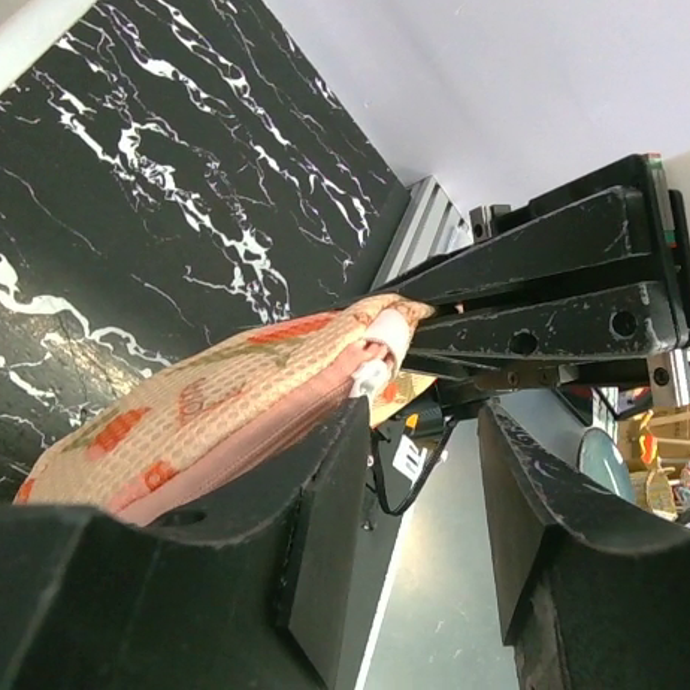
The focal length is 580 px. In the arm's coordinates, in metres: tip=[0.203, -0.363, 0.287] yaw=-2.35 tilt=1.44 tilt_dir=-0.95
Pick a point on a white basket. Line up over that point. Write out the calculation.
White basket: at (5, 17)
Where the gripper would land: (11, 525)
Error right in the image ≈ -0.101 m
Error up in the image ≈ 0.205 m
Image right, in the arm's axes = (cos(yaw), sin(yaw)) = (cos(-2.35), sin(-2.35)) = (-0.703, -0.711)
Image up, in the arm's axes = (-sin(yaw), cos(yaw)) = (0.711, -0.703)
Move = error right × image right + error up × image up = -0.101 × (-0.703, -0.711) + 0.205 × (0.711, -0.703) = (0.217, -0.072) m
Goal = tip + move = (0.203, -0.363) + (0.217, -0.072) = (0.420, -0.435) m
Distance to move = √(0.217² + (-0.072)²) = 0.229 m
Already lined up (within 0.02 m)? 0.229 ≥ 0.02, so no
